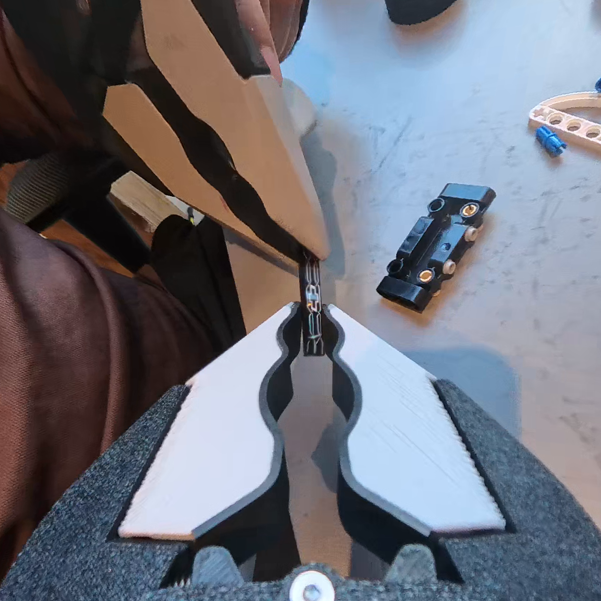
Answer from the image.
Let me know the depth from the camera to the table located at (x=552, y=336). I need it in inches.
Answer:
From the lens, the table located at (x=552, y=336) is about 5.3 in away.
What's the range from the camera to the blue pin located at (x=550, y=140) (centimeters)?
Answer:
Seen from the camera, the blue pin located at (x=550, y=140) lies at a depth of 16.5 cm.
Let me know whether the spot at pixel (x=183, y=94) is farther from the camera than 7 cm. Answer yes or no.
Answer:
yes
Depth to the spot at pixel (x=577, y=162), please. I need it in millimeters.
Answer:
The spot at pixel (x=577, y=162) lies at roughly 161 mm from the camera.
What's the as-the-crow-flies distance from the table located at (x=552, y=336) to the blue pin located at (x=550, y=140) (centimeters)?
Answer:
The distance separating the table located at (x=552, y=336) and the blue pin located at (x=550, y=140) is roughly 8.4 cm.
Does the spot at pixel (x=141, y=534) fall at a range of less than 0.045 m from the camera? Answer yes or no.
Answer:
no
